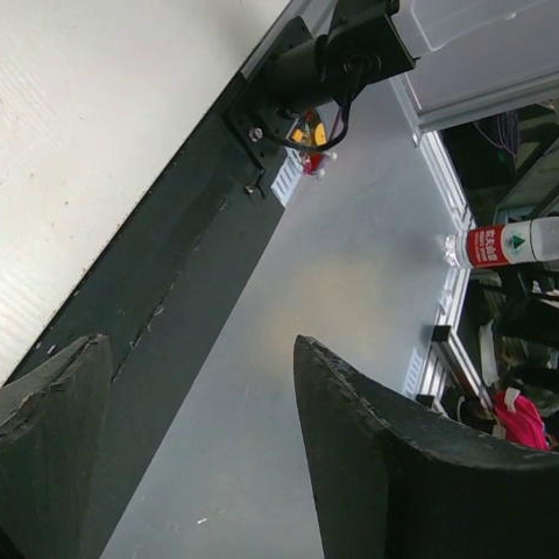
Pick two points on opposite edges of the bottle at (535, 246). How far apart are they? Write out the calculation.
Actual size ≈ 6.1 cm
Endpoints: (532, 220), (537, 261)
Size in the image = √((537 − 532)² + (261 − 220)²) = 41 px
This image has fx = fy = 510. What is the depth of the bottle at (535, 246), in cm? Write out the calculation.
Distance from the camera = focal length × actual size ÷ size in the image = 510 × 6.1 ÷ 41 = 75.9 cm
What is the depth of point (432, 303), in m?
0.786
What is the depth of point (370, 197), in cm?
66.8
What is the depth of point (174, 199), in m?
0.415
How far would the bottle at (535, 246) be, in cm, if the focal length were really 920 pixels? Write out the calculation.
Distance from the camera = focal length × actual size ÷ size in the image = 920 × 6.1 ÷ 41 = 136.9 cm
